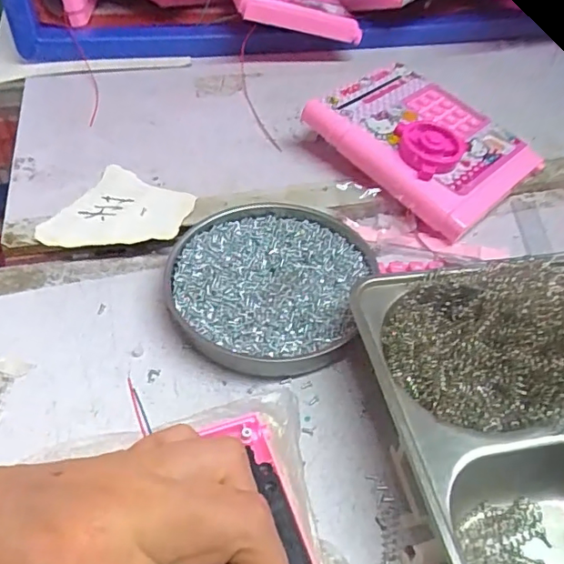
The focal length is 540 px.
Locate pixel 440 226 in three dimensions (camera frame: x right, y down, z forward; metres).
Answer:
(0.117, -0.041, 0.398)

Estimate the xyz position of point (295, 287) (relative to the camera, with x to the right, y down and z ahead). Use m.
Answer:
(0.009, 0.003, 0.359)

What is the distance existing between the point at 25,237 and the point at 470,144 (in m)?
0.344

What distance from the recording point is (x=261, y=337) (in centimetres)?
33.1

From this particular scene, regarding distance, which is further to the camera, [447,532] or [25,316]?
[25,316]

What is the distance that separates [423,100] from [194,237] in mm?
244

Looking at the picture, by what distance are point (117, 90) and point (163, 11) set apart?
0.438 ft

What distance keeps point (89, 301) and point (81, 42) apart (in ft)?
1.091

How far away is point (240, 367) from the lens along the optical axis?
322mm

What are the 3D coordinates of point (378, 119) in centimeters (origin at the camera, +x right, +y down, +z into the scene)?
(7.8, -13.1, 43.6)

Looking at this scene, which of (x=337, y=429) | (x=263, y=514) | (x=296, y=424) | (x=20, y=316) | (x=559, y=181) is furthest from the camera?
(x=559, y=181)

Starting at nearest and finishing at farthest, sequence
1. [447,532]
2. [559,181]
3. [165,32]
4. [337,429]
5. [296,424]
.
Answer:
[447,532], [296,424], [337,429], [559,181], [165,32]

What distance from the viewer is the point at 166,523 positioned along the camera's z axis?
0.162 m

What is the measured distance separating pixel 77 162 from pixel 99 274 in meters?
0.119

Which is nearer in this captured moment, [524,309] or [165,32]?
[524,309]

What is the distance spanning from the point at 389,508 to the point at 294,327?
0.119 metres

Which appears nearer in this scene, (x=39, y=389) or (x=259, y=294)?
(x=39, y=389)

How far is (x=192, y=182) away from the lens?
0.428 metres

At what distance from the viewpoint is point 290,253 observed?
1.249ft

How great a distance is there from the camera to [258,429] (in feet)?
0.850

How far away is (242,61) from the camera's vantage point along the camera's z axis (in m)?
0.601

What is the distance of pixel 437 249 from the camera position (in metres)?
0.404

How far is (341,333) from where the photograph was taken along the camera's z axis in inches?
12.80
